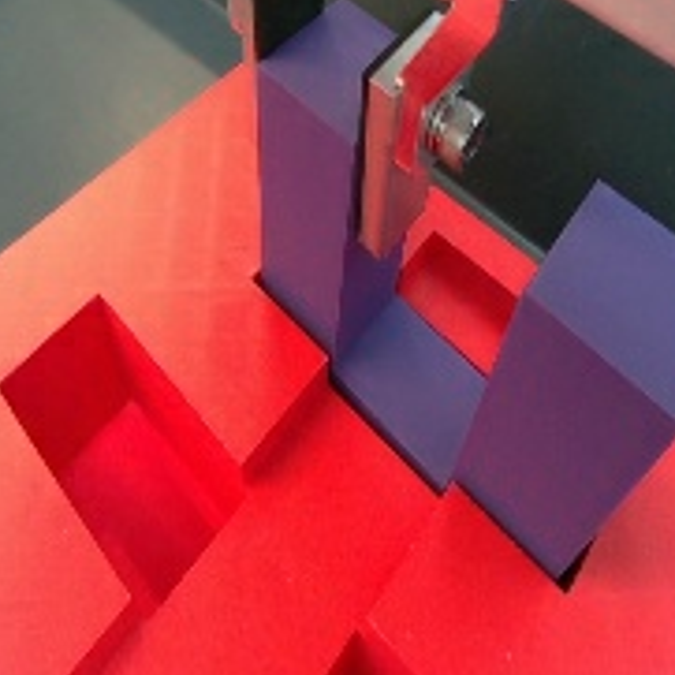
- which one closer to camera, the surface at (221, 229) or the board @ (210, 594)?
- Comparing the surface at (221, 229) and the board @ (210, 594), the smaller distance from the camera belongs to the board @ (210, 594).
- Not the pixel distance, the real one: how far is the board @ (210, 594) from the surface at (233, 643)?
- The distance separating the board @ (210, 594) and the surface at (233, 643) is roughly 1.0 cm.
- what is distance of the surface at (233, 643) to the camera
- The surface at (233, 643) sits 13.8 cm from the camera.
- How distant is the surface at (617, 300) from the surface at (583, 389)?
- The surface at (583, 389) and the surface at (617, 300) sit about 1.4 cm from each other.
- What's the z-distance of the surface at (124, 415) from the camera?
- The estimated depth of the surface at (124, 415) from the camera is 20.1 cm.
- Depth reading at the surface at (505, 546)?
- From the look of it, the surface at (505, 546) is 14.2 cm from the camera.
